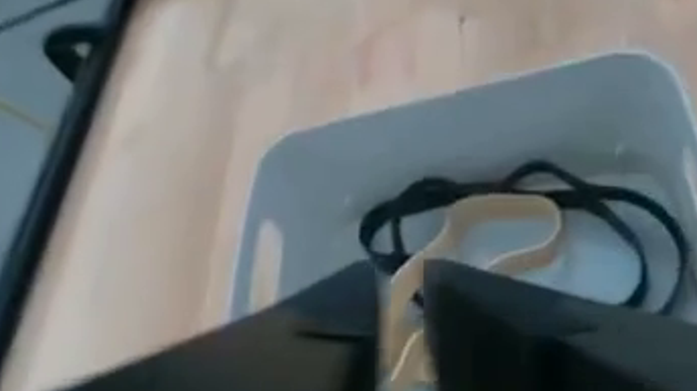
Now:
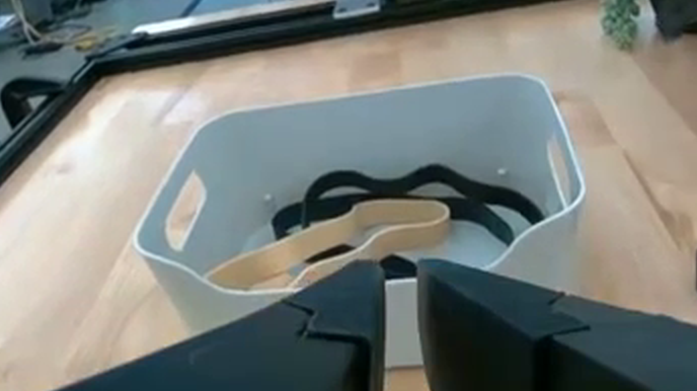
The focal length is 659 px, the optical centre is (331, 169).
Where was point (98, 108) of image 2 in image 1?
[144, 47]
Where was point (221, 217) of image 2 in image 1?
[306, 249]
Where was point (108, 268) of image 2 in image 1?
[204, 286]
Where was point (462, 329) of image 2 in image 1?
on the gripper
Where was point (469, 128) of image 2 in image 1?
[575, 113]
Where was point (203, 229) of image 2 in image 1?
[290, 278]
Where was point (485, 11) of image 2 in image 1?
out of view
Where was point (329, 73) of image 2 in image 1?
out of view
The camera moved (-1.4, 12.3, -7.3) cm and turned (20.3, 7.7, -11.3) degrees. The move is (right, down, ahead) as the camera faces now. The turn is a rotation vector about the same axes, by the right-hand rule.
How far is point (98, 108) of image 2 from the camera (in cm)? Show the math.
Same point in image 1: (144, 47)
Lens distortion: small
Corrected for the turn = (144, 47) rotated by (-20.3, -7.7, 11.3) degrees = (52, 237)
Disparity in y = 237 − 108 = 129 px
Pixels from centre = 237 − 169 = 68 px
Depth = (focal length × move down − pixels from centre × move ahead) / disparity = (659 × 12.3 − 68 × (-7.3)) / 129 = (8105.7 − (-496.4)) / 129 = 8602.1 / 129 = 66.7 cm
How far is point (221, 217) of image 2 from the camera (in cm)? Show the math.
Same point in image 1: (306, 249)
Lens distortion: small
Corrected for the turn = (306, 249) rotated by (-20.3, -7.7, 11.3) degrees = (165, 493)
Disparity in y = 493 − 217 = 276 px
Pixels from centre = 493 − 169 = 324 px
Depth = (focal length × move down − pixels from centre × move ahead) / disparity = (659 × 12.3 − 324 × (-7.3)) / 276 = (8105.7 − (-2365.2)) / 276 = 10470.9 / 276 = 37.9 cm
